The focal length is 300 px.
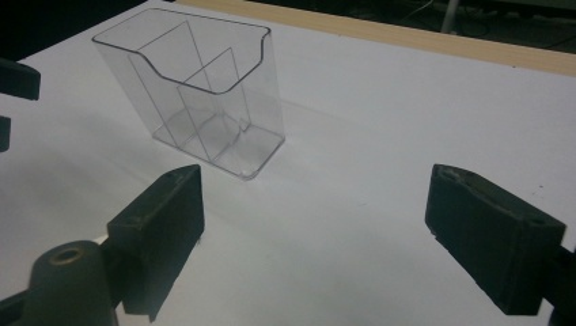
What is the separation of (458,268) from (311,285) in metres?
0.09

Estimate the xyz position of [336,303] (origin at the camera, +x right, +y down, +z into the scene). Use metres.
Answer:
(0.029, 0.085, 0.178)

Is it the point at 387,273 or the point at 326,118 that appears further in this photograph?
the point at 326,118

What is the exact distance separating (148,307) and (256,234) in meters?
0.15

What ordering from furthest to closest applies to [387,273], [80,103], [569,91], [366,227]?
[80,103] > [569,91] > [366,227] > [387,273]

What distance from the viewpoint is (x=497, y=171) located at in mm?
226

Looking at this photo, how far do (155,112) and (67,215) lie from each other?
113mm

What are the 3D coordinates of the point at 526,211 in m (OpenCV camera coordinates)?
(0.053, 0.011, 0.064)

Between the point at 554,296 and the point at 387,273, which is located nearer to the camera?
the point at 554,296

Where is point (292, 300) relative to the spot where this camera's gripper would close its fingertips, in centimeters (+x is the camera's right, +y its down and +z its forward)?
(-0.6, 7.9, 6.9)

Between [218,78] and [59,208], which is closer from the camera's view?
[218,78]

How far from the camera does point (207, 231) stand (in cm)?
22.0

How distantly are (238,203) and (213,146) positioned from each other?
49mm

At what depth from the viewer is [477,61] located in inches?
12.68

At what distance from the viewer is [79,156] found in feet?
0.95

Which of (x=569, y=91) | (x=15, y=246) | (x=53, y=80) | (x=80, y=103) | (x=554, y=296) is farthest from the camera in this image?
(x=53, y=80)

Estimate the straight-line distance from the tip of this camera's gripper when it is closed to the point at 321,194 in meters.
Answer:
0.12

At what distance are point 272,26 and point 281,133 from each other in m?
0.25

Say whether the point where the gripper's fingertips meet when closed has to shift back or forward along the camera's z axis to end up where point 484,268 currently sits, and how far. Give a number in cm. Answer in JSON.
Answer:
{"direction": "back", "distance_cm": 4.0}

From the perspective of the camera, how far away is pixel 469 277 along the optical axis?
7.03 inches

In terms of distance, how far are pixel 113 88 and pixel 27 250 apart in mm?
217

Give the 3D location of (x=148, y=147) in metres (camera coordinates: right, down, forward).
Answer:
(-0.137, -0.015, 0.290)

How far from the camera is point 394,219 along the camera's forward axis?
210mm

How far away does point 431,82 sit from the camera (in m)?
0.31

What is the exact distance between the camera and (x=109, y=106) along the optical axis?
345 mm

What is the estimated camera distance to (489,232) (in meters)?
0.07

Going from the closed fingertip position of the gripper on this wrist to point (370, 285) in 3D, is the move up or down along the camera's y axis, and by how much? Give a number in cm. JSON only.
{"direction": "down", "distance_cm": 7.0}
